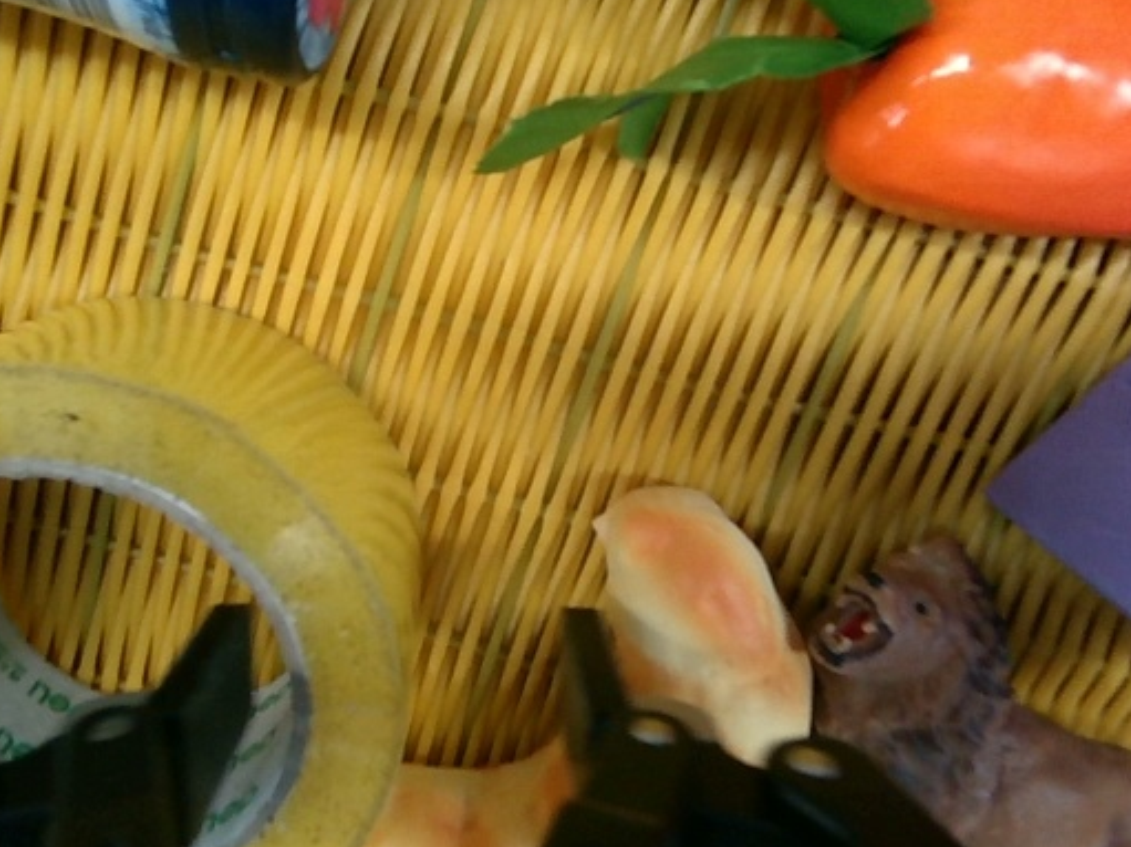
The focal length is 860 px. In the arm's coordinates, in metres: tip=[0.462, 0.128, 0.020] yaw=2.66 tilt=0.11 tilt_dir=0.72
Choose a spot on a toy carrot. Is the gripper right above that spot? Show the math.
Toy carrot: pixel (997, 76)
Spot straight below the gripper: (411, 651)
Error right in the picture ≈ 0.088 m
Error up in the picture ≈ 0.104 m
Picture right, in the arm's axes = (cos(yaw), sin(yaw)) = (cos(2.66), sin(2.66)) = (-0.886, 0.463)
Picture up, in the arm's axes = (-sin(yaw), cos(yaw)) = (-0.463, -0.886)
Move = error right · picture right + error up · picture up = 0.088 · (-0.886, 0.463) + 0.104 · (-0.463, -0.886) = (-0.126, -0.051) m
New position = tip + move = (0.462, 0.128) + (-0.126, -0.051) = (0.336, 0.077) m
Distance to move = √((-0.126)² + (-0.051)²) = 0.136 m
Lined up (within 0.02 m)? 0.136 ≥ 0.02, so no
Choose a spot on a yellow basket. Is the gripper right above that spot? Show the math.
Yellow basket: pixel (583, 326)
Spot straight below the gripper: (411, 651)
Error right in the picture ≈ 0.034 m
Error up in the picture ≈ 0.061 m
Picture right, in the arm's axes = (cos(yaw), sin(yaw)) = (cos(2.66), sin(2.66)) = (-0.886, 0.463)
Picture up, in the arm's axes = (-sin(yaw), cos(yaw)) = (-0.463, -0.886)
Move = error right · picture right + error up · picture up = 0.034 · (-0.886, 0.463) + 0.061 · (-0.463, -0.886) = (-0.058, -0.038) m
New position = tip + move = (0.462, 0.128) + (-0.058, -0.038) = (0.404, 0.090) m
Distance to move = √((-0.058)² + (-0.038)²) = 0.069 m
Lined up (within 0.02 m)? 0.069 ≥ 0.02, so no
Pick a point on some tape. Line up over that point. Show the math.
Tape: pixel (180, 408)
Spot straight below the gripper: (411, 651)
Error right in the picture ≈ -0.031 m
Error up in the picture ≈ 0.057 m
Picture right, in the arm's axes = (cos(yaw), sin(yaw)) = (cos(2.66), sin(2.66)) = (-0.886, 0.463)
Picture up, in the arm's axes = (-sin(yaw), cos(yaw)) = (-0.463, -0.886)
Move = error right · picture right + error up · picture up = -0.031 · (-0.886, 0.463) + 0.057 · (-0.463, -0.886) = (0.001, -0.065) m
New position = tip + move = (0.462, 0.128) + (0.001, -0.065) = (0.463, 0.063) m
Distance to move = √(0.001² + (-0.065)²) = 0.065 m
Already lined up (within 0.02 m)? 0.065 ≥ 0.02, so no
